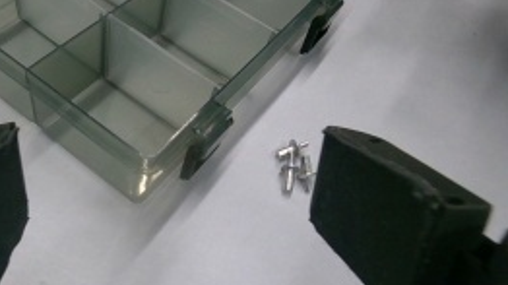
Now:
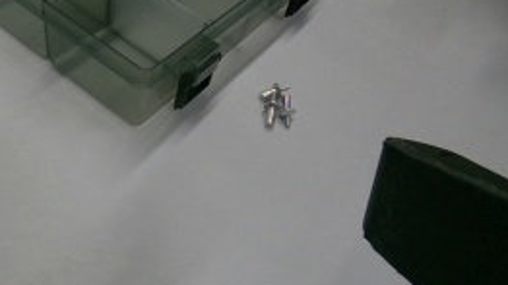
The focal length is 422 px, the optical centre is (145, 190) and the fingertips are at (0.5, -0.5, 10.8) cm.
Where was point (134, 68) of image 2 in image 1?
[134, 154]
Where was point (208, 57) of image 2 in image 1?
[219, 124]
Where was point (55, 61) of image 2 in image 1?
[43, 124]
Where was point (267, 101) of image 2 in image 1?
[284, 161]
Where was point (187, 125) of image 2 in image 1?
[194, 196]
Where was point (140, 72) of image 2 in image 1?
[141, 159]
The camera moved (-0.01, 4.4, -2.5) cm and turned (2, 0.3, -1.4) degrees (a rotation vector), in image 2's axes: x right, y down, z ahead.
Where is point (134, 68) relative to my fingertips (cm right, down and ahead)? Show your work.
Same point in image 1: (134, 154)
Lens distortion: small
With the camera's turn undone = (134, 154) rotated by (-2, -0.3, 1.4) degrees = (133, 169)
Shift in y = 169 − 68 = 101 px
Pixels from centre = 169 − 190 = -21 px
Depth = (focal length × move down − pixels from centre × move ahead) / shift = (422 × 4.4 − (-21) × (-2.5)) / 101 = (1856.8 − 52.5) / 101 = 1804.3 / 101 = 17.9 cm
Right of the camera = (x − centre x) × depth / focal length = (134 − 145) × 17.9 / 422 = -0.5 cm
Down from the camera = (y − centre y) × depth / focal length = (68 − 190) × 17.9 / 422 = -5.2 cm
Offset = (right, down, depth) − fingertips = (-0.5, -5.2, 17.9) − (0.5, -0.5, 10.8) = (-1.0, -4.7, 7.1) cm
Would closing now pinch that exact spot? no
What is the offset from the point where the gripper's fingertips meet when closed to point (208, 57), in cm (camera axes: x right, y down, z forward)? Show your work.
Same point in image 1: (219, 124)
Lens distortion: small
With the camera's turn undone = (219, 124) rotated by (-2, -0.3, 1.4) degrees = (218, 141)
Shift in y = 141 − 57 = 84 px
Pixels from centre = 141 − 190 = -49 px
Depth = (focal length × move down − pixels from centre × move ahead) / shift = (422 × 4.4 − (-49) × (-2.5)) / 84 = (1856.8 − 122.5) / 84 = 1734.3 / 84 = 20.6 cm
Right of the camera = (x − centre x) × depth / focal length = (208 − 145) × 20.6 / 422 = 3.1 cm
Down from the camera = (y − centre y) × depth / focal length = (57 − 190) × 20.6 / 422 = -6.5 cm
Offset = (right, down, depth) − fingertips = (3.1, -6.5, 20.6) − (0.5, -0.5, 10.8) = (2.6, -6.0, 9.8) cm
Would closing now pinch that exact spot? no
